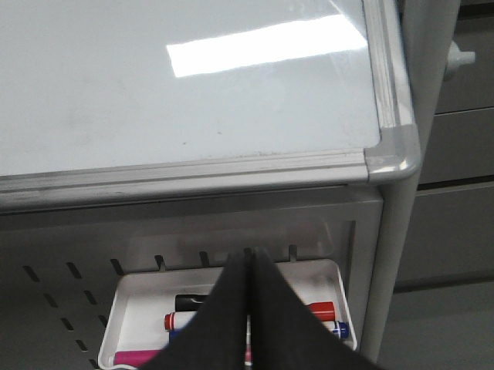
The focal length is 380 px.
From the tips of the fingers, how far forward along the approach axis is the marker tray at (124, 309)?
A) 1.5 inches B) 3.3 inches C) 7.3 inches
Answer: C
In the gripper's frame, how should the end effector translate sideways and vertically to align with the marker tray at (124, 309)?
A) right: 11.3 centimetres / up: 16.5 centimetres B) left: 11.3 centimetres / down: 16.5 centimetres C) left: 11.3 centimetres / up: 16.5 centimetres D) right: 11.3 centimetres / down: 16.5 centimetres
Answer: B
